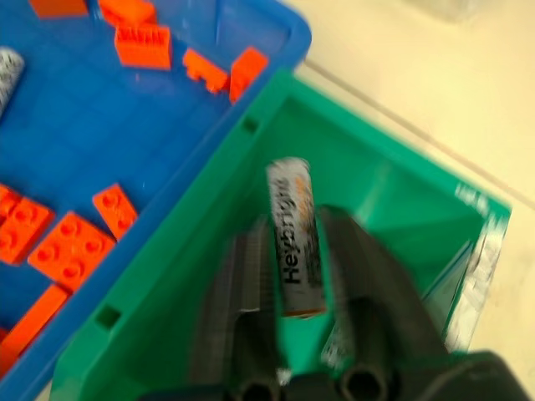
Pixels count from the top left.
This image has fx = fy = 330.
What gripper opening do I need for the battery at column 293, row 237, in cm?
1.3 centimetres

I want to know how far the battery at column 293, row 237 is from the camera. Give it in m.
0.102 metres

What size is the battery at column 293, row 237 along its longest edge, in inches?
2.0 inches

